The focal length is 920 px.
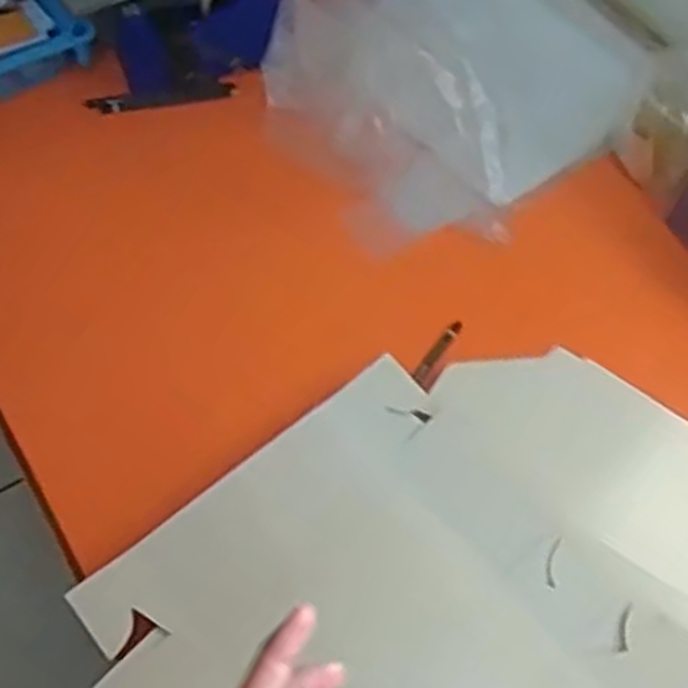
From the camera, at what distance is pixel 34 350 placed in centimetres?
75.8

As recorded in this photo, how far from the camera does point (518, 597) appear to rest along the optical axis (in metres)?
0.62

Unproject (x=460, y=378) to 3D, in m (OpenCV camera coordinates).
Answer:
(0.087, 0.025, 0.701)

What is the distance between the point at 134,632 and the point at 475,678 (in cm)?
21.7

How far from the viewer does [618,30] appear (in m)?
0.96

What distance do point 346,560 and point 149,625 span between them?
5.30 inches

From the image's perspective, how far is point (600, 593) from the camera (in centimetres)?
62.6

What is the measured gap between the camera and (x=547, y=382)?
705 millimetres

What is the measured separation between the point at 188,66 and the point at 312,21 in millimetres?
167

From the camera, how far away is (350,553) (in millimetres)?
631

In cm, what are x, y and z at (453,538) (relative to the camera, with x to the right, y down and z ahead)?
(7.4, 13.2, 64.1)

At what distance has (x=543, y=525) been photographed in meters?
0.64

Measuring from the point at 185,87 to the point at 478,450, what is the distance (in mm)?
433

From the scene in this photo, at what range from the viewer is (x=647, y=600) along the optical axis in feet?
2.04

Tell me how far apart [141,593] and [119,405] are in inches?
10.16

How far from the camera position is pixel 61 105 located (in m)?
0.82

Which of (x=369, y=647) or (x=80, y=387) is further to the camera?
(x=80, y=387)

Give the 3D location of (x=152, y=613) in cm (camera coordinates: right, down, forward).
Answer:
(-12.2, 17.0, 59.0)

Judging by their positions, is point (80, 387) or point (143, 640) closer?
point (143, 640)

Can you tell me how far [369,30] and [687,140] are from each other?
0.879ft
